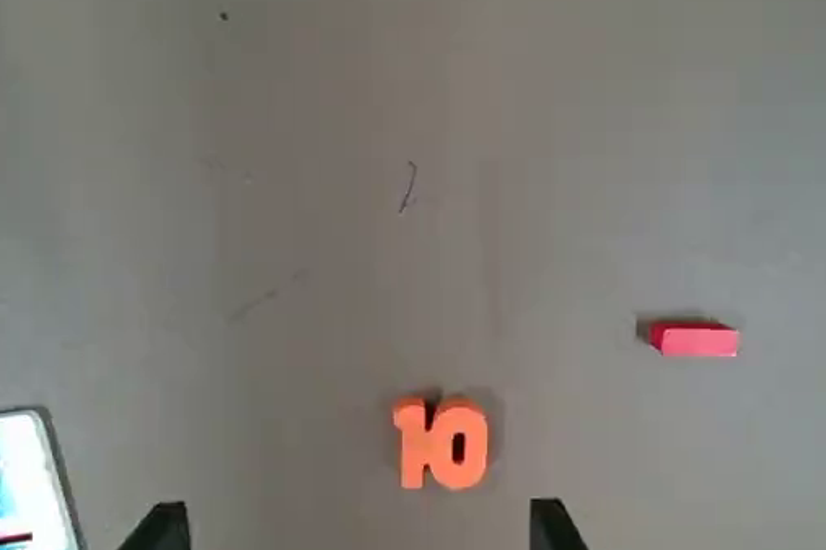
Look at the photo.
**Question:** Which way is the red block located at (696, 340) from the fingertips, left or right, and how far? Reply in plain English.
**Answer:** For the red block located at (696, 340): 13.0 cm to the right.

**Question:** What is the distance between the camera and the red block located at (696, 340)? Answer in a sentence.
**Answer:** It's about 25.7 cm away.

**Question:** How far vertically does the red block located at (696, 340) sit from the gripper's forward line, in the gripper's own frame? Answer in a sentence.
**Answer:** Offset is 2.2 cm up.

